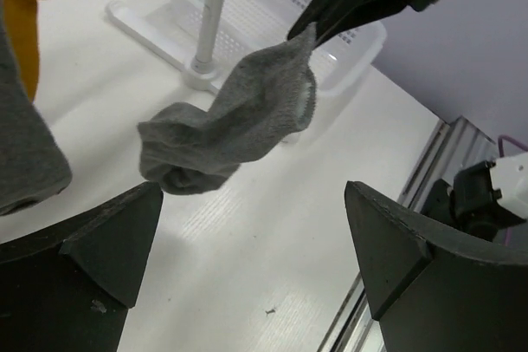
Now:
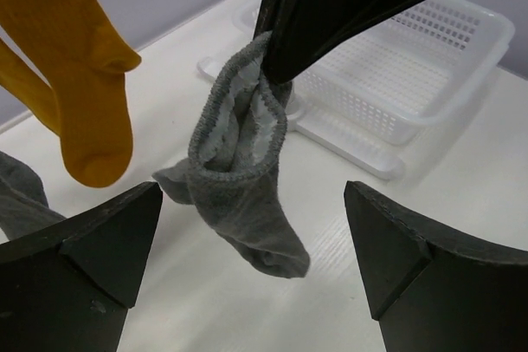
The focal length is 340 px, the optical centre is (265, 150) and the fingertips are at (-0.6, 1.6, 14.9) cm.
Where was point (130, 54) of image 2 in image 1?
out of view
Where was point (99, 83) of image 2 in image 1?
[12, 5]
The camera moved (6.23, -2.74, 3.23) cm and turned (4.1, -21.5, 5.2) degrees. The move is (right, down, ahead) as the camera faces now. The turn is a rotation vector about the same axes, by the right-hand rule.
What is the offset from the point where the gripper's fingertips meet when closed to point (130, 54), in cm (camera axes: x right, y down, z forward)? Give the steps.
In image 1: out of view, so can't triangulate
Depth ≈ 33.8 cm
Right of the camera ≈ -13.6 cm
Down from the camera ≈ -9.6 cm
From the fingertips = (right, down, depth) − fingertips = (-13.6, -9.6, 33.8) − (-0.6, 1.6, 14.9) = (-13.0, -11.2, 18.9) cm
Between the fingers? no
